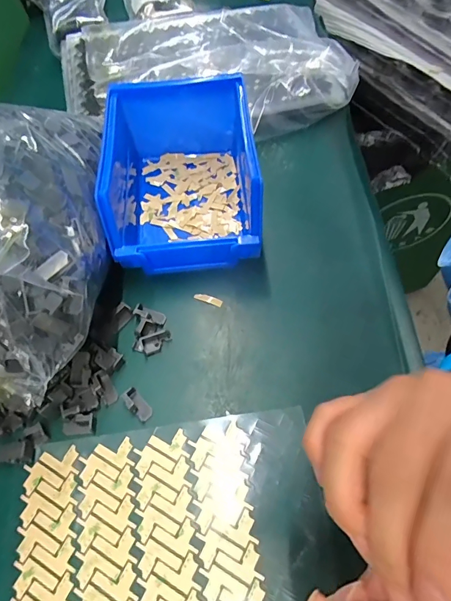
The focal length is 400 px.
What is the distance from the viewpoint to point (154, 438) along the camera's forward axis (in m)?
0.249

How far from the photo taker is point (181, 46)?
1.386 feet

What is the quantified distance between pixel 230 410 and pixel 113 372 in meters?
0.083

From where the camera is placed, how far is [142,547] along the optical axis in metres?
0.221

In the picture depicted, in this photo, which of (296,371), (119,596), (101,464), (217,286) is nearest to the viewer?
(119,596)

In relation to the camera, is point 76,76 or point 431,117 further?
point 431,117

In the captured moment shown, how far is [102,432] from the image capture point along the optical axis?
0.252 m

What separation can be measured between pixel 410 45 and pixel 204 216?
385mm

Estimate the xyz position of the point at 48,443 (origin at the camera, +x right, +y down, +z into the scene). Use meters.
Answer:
(-0.111, 0.089, 0.251)

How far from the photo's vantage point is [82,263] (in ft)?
0.738

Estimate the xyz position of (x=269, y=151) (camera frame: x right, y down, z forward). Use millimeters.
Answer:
(41, -136, 368)

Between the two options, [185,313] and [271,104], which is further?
[271,104]

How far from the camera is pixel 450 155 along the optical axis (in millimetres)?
518

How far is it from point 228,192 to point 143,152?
87mm

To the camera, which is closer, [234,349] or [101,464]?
[101,464]

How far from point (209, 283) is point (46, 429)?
146 millimetres

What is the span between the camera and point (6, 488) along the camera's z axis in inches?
9.37

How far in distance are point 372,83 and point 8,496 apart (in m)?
0.639

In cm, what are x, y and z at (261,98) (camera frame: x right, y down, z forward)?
(3.4, -18.7, 37.0)

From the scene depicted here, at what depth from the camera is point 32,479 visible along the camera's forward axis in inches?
9.46

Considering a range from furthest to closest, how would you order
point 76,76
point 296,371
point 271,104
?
point 76,76, point 271,104, point 296,371

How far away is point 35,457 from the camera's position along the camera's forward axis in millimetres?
247
